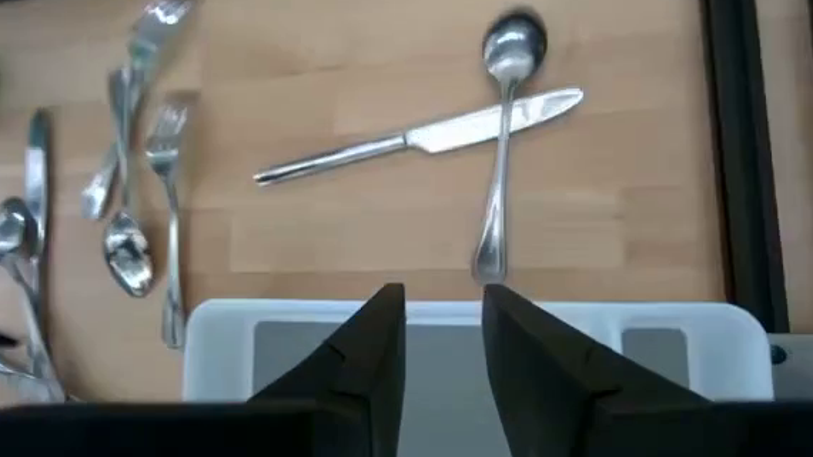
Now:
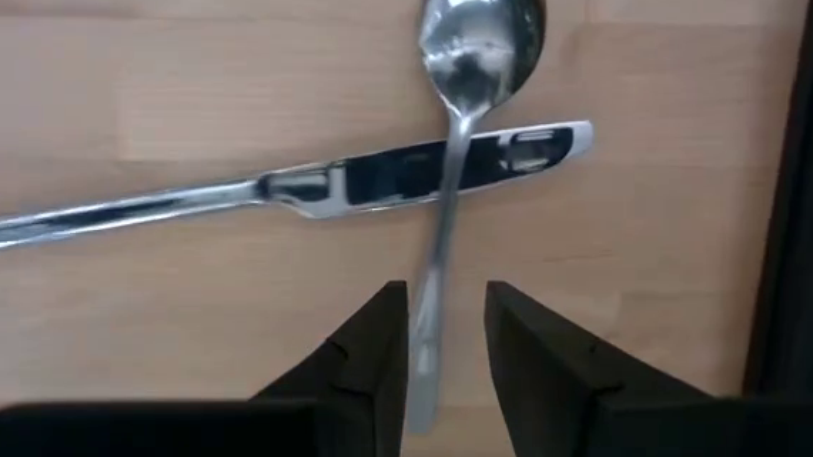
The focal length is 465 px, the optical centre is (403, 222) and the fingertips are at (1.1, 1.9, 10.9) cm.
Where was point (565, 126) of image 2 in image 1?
[566, 94]
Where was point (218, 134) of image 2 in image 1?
[383, 116]
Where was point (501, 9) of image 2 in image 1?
[522, 38]
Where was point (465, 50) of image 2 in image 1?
[506, 61]
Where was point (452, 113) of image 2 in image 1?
[502, 92]
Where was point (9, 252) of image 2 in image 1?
[280, 184]
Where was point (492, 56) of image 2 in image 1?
[520, 62]
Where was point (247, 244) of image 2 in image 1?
[396, 172]
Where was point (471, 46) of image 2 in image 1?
[509, 59]
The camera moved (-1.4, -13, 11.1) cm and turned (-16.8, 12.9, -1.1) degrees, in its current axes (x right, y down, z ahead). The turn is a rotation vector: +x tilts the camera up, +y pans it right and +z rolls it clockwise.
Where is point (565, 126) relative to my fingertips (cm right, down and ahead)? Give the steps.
Same point in image 1: (566, 94)
Lens distortion: small
Without the rotation = (566, 94) rotated by (16.8, -12.9, 1.1) degrees = (472, -56)
Disparity in y = -56 - 126 = -182 px
Pixels from centre = -56 - 222 = -278 px
Depth = (focal length * move down - pixels from centre * move ahead) / disparity = (465 * (-13) - (-278) * 11.1) / (-182) = (-6045 - (-3085.8)) / (-182) = -2959.2 / (-182) = 16.3 cm
Right of the camera = (x - centre x) * depth / focal length = (565 - 403) * 16.3 / 465 = 5.7 cm
Down from the camera = (y - centre y) * depth / focal length = (126 - 222) * 16.3 / 465 = -3.4 cm
From the fingertips = (right, down, depth) - fingertips = (5.7, -3.4, 16.3) - (1.1, 1.9, 10.9) = (4.6, -5.3, 5.4) cm
Between the fingers? no
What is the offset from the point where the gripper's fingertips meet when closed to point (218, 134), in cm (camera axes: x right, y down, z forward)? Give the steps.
Same point in image 1: (383, 116)
Lens distortion: small
Without the rotation = (383, 116) rotated by (16.8, -12.9, 1.1) degrees = (269, -52)
Disparity in y = -52 - 134 = -186 px
Pixels from centre = -52 - 222 = -274 px
Depth = (focal length * move down - pixels from centre * move ahead) / disparity = (465 * (-13) - (-274) * 11.1) / (-186) = (-6045 - (-3041.4)) / (-186) = -3003.6 / (-186) = 16.1 cm
Right of the camera = (x - centre x) * depth / focal length = (218 - 403) * 16.1 / 465 = -6.4 cm
Down from the camera = (y - centre y) * depth / focal length = (134 - 222) * 16.1 / 465 = -3.0 cm
From the fingertips = (right, down, depth) - fingertips = (-6.4, -3.0, 16.1) - (1.1, 1.9, 10.9) = (-7.5, -4.9, 5.2) cm
Between the fingers? no
